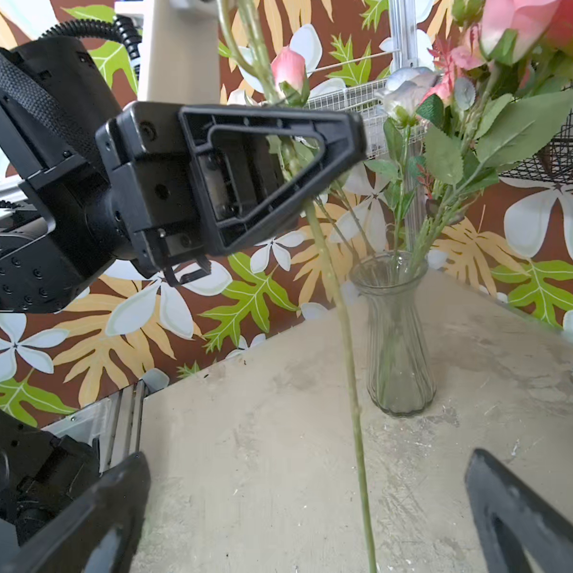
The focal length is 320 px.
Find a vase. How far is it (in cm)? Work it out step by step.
Position in the image: (400, 385)
Edges: (387, 252), (398, 415)
Apparent size = sqrt((398 - 387)^2 + (415 - 252)^2) = 163 px
Physical size: about 22.6 cm
Distance from the camera = focal length * physical size / apparent size = 320 * 22.6 / 163 = 44.4 cm
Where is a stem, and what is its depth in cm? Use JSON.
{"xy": [369, 542], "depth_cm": 34.7}
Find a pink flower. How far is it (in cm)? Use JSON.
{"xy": [534, 20], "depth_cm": 20.5}
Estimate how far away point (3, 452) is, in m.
0.334
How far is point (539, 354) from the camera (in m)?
0.515
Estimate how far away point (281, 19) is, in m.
0.562
